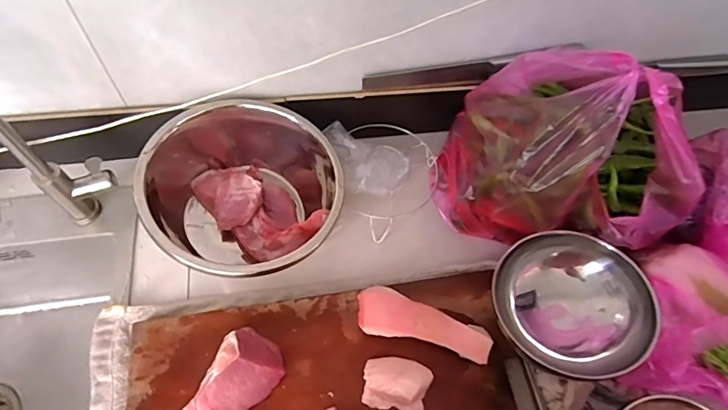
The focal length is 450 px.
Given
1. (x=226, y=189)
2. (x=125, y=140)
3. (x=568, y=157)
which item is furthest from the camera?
(x=125, y=140)

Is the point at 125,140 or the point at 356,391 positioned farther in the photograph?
the point at 125,140

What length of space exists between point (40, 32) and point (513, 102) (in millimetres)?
522

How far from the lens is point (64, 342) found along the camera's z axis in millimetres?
752

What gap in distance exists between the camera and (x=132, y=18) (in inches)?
18.77

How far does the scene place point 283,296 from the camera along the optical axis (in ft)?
1.872

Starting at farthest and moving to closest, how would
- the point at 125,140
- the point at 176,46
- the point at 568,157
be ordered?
the point at 125,140, the point at 176,46, the point at 568,157

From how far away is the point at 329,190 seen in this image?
1.925 feet

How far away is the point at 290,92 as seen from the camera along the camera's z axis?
23.42 inches

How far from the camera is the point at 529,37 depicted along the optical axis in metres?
0.593

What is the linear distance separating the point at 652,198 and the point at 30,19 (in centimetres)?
69.7

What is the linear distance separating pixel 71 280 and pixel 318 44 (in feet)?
1.728

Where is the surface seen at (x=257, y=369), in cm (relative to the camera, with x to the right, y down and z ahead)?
(-11.2, 17.3, 47.3)

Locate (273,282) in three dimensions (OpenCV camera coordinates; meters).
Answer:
(-0.117, 0.100, 0.583)

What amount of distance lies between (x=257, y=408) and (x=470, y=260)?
1.063 ft

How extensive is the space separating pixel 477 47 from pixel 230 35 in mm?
309

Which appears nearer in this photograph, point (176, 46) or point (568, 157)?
point (568, 157)

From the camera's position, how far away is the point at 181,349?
50.4 cm

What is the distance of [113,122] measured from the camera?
1.954ft

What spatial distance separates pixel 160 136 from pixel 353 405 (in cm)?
38.7

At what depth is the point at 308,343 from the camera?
0.524 metres

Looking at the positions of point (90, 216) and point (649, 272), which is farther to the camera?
point (90, 216)

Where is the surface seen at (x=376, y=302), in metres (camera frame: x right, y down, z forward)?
(0.014, 0.112, 0.521)
